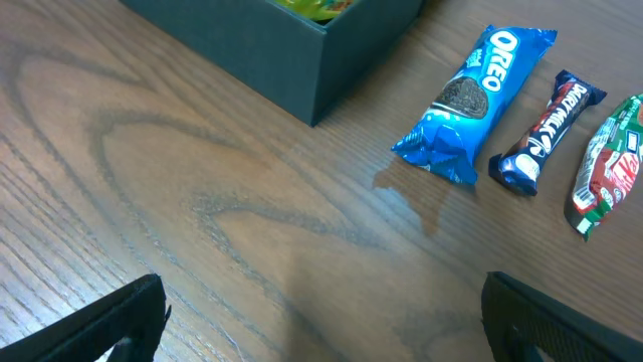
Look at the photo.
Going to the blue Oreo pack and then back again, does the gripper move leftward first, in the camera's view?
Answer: No
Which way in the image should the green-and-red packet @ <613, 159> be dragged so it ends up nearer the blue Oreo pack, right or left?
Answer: Left
